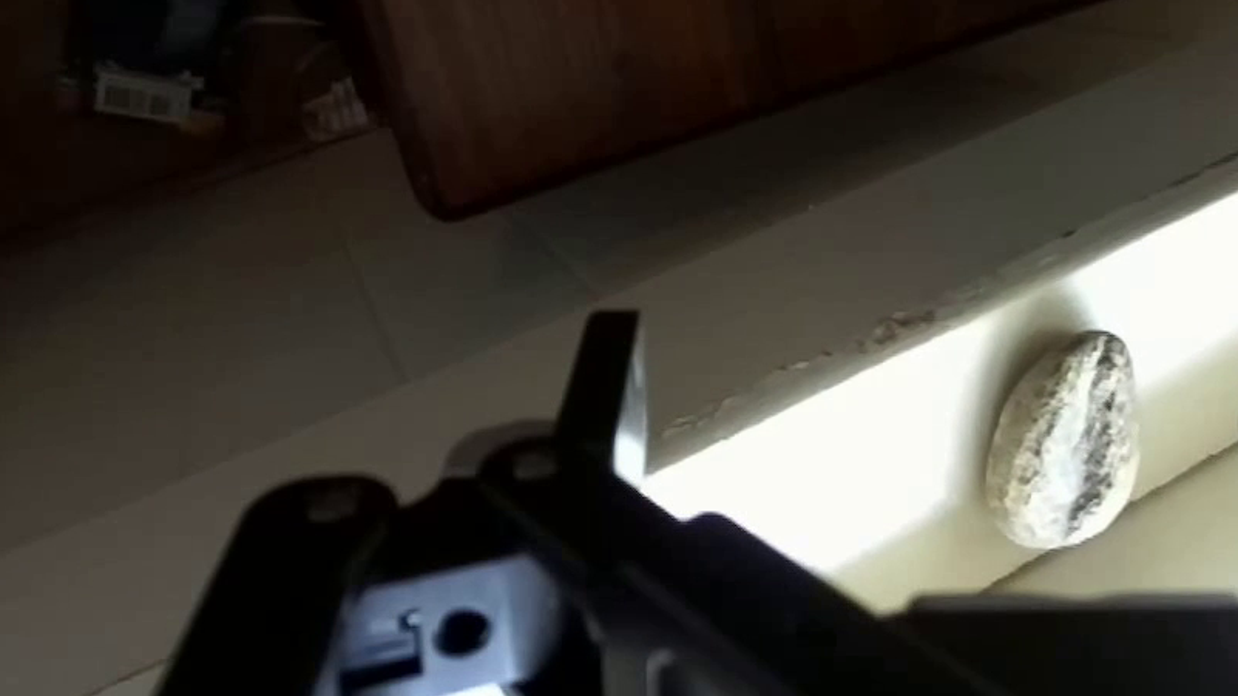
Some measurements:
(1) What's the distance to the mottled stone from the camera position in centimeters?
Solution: 28.1 centimetres
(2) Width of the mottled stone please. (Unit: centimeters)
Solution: 3.6 centimetres
